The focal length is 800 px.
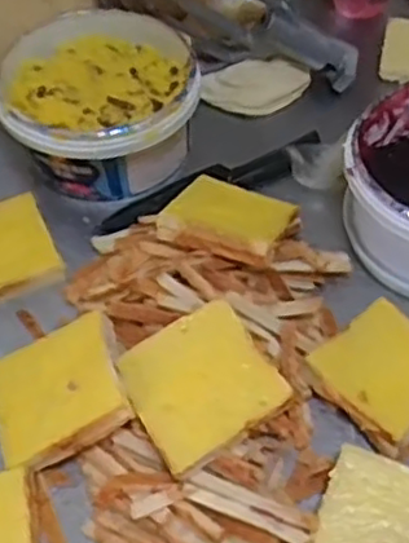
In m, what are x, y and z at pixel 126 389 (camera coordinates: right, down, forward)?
(-0.062, 0.096, 0.656)

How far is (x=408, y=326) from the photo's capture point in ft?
2.328

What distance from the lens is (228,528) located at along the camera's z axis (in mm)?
617

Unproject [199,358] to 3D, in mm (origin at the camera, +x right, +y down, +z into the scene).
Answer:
(-3, 72, 661)

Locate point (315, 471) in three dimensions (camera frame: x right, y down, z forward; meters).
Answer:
(0.093, 0.168, 0.662)

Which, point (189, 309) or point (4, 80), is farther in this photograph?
point (4, 80)

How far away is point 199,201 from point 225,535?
320 mm

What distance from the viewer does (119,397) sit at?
2.117 ft

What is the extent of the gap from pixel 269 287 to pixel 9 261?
256mm

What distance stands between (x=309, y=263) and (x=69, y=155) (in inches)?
10.00

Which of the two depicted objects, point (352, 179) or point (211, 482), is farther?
point (352, 179)

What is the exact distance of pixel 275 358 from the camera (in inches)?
27.67

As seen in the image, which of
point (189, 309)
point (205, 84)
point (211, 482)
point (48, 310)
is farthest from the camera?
point (205, 84)

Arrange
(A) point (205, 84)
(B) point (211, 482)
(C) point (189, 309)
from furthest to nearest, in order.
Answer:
(A) point (205, 84) → (C) point (189, 309) → (B) point (211, 482)

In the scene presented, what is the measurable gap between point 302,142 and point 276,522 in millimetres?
429

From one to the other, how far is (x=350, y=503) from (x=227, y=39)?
559 mm

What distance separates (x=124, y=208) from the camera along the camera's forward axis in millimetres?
852

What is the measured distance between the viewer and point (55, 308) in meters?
0.781

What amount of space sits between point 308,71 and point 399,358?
413 mm

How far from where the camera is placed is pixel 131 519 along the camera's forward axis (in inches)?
25.06

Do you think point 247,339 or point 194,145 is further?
point 194,145

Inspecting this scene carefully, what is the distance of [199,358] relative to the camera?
2.168 ft

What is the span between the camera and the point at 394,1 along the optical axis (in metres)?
1.045
